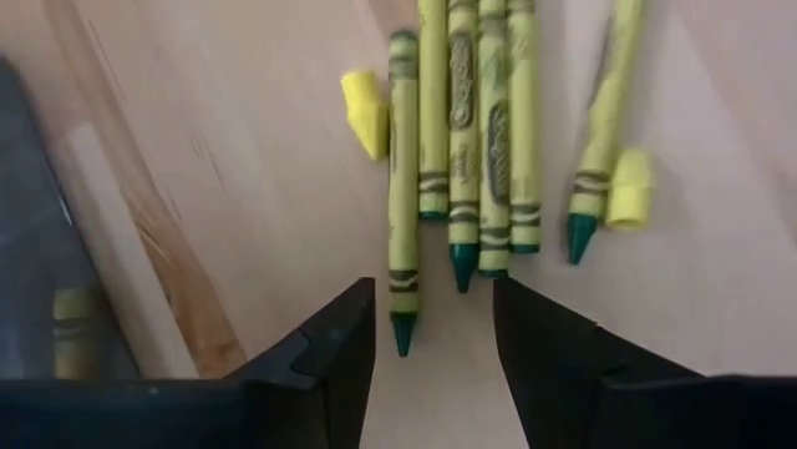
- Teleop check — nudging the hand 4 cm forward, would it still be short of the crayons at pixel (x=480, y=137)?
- no
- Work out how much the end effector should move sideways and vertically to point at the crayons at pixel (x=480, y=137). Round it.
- right by 1 cm; up by 4 cm
